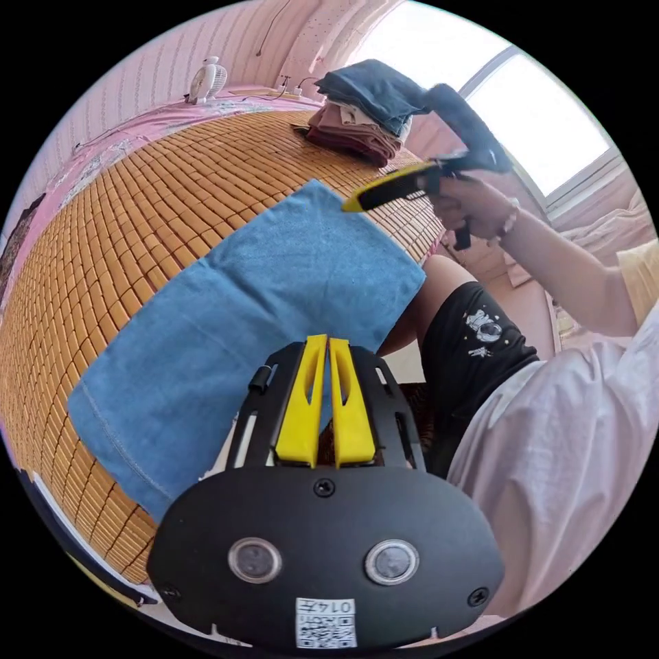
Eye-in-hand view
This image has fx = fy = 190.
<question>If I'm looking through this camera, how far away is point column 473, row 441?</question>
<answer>Seen from the camera, point column 473, row 441 lies at a depth of 171 mm.</answer>
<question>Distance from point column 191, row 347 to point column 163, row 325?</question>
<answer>The estimated distance from point column 191, row 347 to point column 163, row 325 is 50 mm.</answer>
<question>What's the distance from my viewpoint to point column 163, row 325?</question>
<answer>Point column 163, row 325 is at a depth of 187 mm.</answer>
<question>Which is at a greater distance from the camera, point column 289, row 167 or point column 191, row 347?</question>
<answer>Looking at point column 289, row 167 and point column 191, row 347, the one further back is point column 289, row 167.</answer>
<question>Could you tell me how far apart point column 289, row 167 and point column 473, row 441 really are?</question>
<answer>Point column 289, row 167 and point column 473, row 441 sit about 615 mm from each other.</answer>
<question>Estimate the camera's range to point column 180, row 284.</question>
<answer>Point column 180, row 284 sits 207 mm from the camera.</answer>
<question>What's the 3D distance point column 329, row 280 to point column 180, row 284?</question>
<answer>Measured point to point, point column 329, row 280 and point column 180, row 284 are 216 mm apart.</answer>
